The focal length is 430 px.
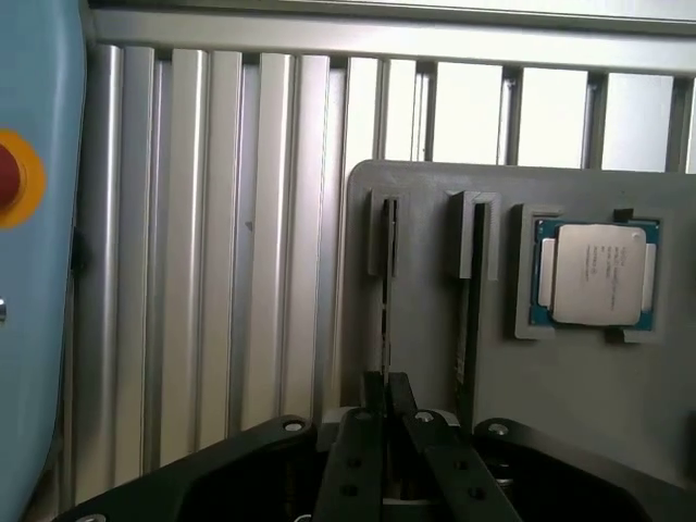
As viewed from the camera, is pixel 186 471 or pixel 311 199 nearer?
pixel 186 471

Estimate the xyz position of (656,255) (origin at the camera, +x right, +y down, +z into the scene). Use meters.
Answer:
(0.132, -0.005, 0.181)

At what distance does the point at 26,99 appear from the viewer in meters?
0.154

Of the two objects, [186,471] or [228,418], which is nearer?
[186,471]

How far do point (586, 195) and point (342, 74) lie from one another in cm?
12.4

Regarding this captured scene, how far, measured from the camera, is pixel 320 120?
0.646ft

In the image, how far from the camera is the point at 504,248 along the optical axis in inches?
7.50

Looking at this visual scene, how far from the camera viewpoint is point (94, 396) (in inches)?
7.91

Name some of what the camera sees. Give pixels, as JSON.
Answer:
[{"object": "ram", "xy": [384, 282]}]

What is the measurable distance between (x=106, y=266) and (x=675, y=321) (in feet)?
0.865

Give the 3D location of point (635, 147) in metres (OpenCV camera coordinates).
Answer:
(0.134, -0.055, 0.196)

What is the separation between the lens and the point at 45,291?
160 mm

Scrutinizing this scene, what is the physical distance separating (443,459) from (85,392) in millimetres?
185

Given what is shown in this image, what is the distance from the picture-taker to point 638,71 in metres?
0.197

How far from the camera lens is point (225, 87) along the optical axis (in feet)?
0.643

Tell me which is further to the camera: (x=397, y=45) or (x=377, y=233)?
(x=397, y=45)

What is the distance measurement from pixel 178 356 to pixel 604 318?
19.0 centimetres

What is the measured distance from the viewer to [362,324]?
0.196m
